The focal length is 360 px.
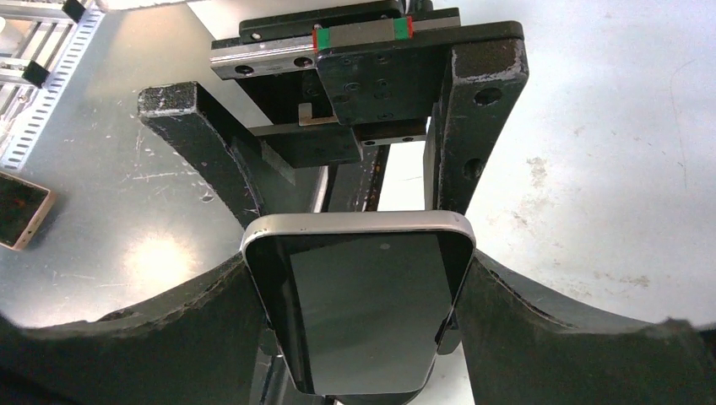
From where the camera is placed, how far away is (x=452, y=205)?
14.4 cm

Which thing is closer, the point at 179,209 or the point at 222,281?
the point at 222,281

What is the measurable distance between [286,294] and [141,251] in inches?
14.82

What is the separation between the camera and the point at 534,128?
1.356 feet

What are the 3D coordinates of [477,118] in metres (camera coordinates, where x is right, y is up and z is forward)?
(0.036, 0.026, 0.112)

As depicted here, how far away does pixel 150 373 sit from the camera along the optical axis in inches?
2.54

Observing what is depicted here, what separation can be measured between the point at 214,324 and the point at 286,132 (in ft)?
0.30

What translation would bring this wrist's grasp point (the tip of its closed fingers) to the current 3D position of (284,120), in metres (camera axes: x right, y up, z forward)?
(-0.034, 0.056, 0.017)

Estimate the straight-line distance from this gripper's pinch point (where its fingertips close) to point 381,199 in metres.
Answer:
0.26

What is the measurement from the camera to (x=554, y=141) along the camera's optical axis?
0.41m

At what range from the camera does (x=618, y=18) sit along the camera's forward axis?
1.472ft

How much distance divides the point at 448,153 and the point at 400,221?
3.7 cm

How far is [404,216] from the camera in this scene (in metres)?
0.10

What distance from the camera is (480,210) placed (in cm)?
39.0

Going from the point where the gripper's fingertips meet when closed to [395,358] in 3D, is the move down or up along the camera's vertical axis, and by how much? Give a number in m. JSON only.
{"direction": "down", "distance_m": 0.046}

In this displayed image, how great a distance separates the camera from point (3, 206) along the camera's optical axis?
17.45 inches

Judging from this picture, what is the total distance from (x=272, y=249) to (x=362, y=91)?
0.06 metres

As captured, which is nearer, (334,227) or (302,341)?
(334,227)

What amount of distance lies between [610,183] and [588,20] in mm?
222

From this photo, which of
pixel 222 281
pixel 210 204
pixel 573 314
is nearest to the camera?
pixel 573 314

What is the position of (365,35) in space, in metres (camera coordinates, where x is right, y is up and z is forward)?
(0.001, 0.049, 0.106)

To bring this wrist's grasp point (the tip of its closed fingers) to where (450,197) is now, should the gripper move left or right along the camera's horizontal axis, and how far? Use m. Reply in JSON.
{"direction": "right", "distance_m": 0.035}

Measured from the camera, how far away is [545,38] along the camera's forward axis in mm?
452

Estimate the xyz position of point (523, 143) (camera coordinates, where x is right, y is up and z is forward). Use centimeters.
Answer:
(18.4, 6.7, 40.9)

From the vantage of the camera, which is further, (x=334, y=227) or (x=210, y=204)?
(x=210, y=204)

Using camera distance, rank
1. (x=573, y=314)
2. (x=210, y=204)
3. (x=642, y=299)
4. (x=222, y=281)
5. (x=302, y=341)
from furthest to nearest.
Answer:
1. (x=210, y=204)
2. (x=642, y=299)
3. (x=302, y=341)
4. (x=222, y=281)
5. (x=573, y=314)

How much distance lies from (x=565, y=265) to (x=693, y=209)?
14.3 centimetres
